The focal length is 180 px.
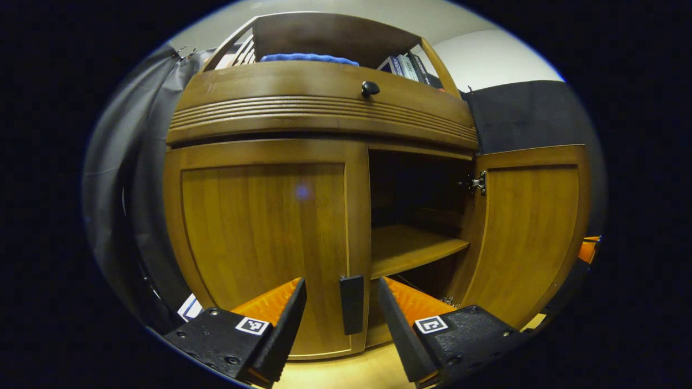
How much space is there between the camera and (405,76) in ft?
1.282

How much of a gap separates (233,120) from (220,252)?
17.6 cm

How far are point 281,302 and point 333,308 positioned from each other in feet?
0.539

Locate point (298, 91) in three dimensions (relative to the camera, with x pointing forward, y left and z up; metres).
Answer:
(0.182, 0.058, 0.146)

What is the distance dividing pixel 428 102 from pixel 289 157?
0.826 feet

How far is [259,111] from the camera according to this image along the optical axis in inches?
6.56

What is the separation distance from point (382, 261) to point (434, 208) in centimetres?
25.0

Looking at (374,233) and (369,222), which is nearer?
(369,222)

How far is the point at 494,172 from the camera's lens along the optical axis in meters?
0.253

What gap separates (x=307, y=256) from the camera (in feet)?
0.661

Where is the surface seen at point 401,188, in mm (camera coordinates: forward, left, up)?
(558, -180, 23)

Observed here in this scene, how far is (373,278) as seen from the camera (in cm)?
23.5

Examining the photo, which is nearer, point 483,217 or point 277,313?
point 277,313

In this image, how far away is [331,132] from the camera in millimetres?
201

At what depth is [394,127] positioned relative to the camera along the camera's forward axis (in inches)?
8.54

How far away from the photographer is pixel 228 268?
0.537ft

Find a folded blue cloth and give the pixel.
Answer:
(309, 57)

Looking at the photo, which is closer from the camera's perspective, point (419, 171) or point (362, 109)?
point (362, 109)
